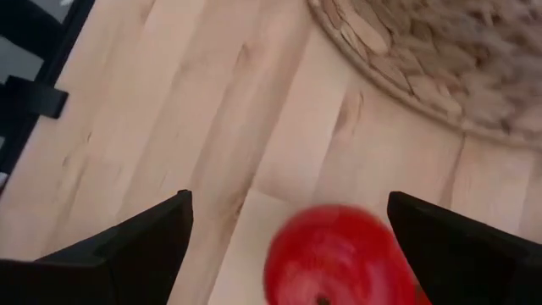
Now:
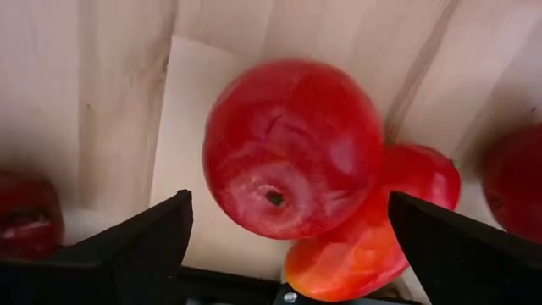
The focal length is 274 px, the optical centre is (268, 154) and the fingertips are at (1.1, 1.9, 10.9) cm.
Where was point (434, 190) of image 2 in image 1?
out of view
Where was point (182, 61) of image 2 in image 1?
[252, 207]
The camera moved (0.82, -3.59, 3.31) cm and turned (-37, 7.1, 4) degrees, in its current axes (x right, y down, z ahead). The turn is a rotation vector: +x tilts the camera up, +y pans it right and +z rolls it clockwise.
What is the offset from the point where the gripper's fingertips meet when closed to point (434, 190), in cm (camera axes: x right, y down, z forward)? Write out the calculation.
Same point in image 1: out of view, so can't triangulate
Depth ≈ 13.8 cm
Right of the camera = (x - centre x) · depth / focal length = (434 - 268) · 13.8 / 274 = 8.4 cm
Down from the camera = (y - centre y) · depth / focal length = (190 - 154) · 13.8 / 274 = 1.8 cm
From the fingertips = (right, down, depth) - fingertips = (8.4, 1.8, 13.8) - (1.1, 1.9, 10.9) = (7.3, -0.1, 2.9) cm
Would closing now pinch that exact spot? no
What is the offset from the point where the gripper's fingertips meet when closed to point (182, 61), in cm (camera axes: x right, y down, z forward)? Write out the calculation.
Same point in image 1: (252, 207)
Lens distortion: small
With the camera's turn undone = (252, 207) rotated by (37, -7.1, -4) degrees = (210, 22)
Parallax in y = 22 - 61 = -39 px
Pixels from centre = 22 - 154 = -132 px
Depth = (focal length · move down - pixels from centre · move ahead) / parallax = (274 · (-3.59) - (-132) · 3.31) / (-39) = (-983.66 - (-436.92)) / (-39) = -546.74 / (-39) = 14.0 cm
Right of the camera = (x - centre x) · depth / focal length = (182 - 268) · 14.0 / 274 = -4.4 cm
Down from the camera = (y - centre y) · depth / focal length = (61 - 154) · 14.0 / 274 = -4.8 cm
From the fingertips = (right, down, depth) - fingertips = (-4.4, -4.8, 14.0) - (1.1, 1.9, 10.9) = (-5.5, -6.7, 3.1) cm
Would closing now pinch that exact spot? no
